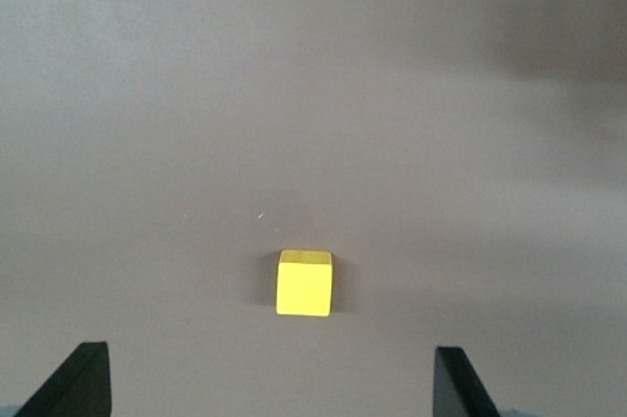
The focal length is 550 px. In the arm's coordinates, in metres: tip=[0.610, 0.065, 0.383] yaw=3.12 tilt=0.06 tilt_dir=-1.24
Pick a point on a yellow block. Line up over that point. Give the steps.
Yellow block: at (304, 270)
Spot straight below the gripper: (307, 195)
Error right in the image ≈ -0.002 m
Error up in the image ≈ -0.062 m
Image right, in the arm's axes = (cos(yaw), sin(yaw)) = (cos(3.12), sin(3.12)) = (-1.000, 0.022)
Image up, in the arm's axes = (-sin(yaw), cos(yaw)) = (-0.022, -1.000)
Move = error right × image right + error up × image up = -0.002 × (-1.000, 0.022) + (-0.062) × (-0.022, -1.000) = (0.003, 0.062) m
New position = tip + move = (0.610, 0.065) + (0.003, 0.062) = (0.613, 0.127) m
Distance to move = √(0.003² + 0.062²) = 0.062 m
Lined up already (within 0.02 m)? 0.062 ≥ 0.02, so no
